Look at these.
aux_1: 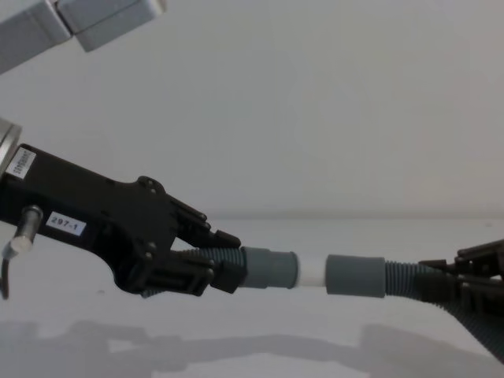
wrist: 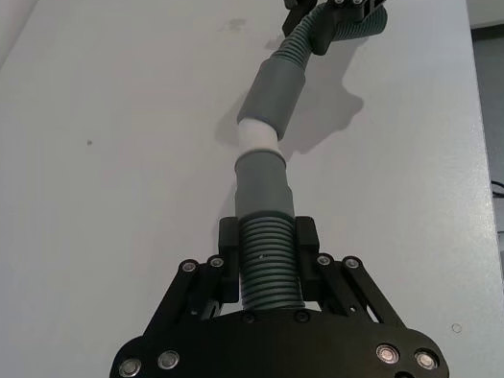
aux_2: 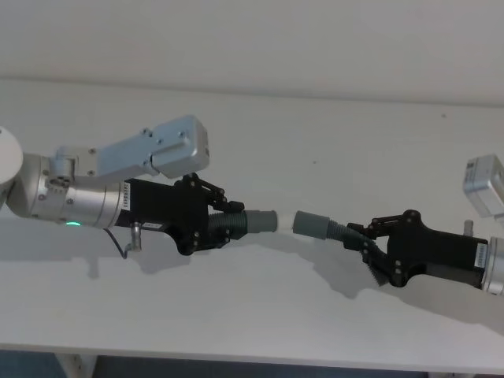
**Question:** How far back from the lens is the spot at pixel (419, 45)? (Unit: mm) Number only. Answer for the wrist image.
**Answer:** 320

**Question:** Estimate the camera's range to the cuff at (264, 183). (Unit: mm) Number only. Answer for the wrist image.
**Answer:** 164

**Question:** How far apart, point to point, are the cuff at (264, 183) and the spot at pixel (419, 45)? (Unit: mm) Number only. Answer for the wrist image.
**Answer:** 241

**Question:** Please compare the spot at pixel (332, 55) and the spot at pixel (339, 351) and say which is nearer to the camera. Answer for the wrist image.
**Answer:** spot at pixel (339, 351)

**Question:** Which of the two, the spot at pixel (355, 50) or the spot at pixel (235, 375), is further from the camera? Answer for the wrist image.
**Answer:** spot at pixel (355, 50)

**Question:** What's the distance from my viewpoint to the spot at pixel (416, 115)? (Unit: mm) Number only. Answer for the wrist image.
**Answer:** 287

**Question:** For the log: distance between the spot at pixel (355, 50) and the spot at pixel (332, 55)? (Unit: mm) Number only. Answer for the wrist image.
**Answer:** 21

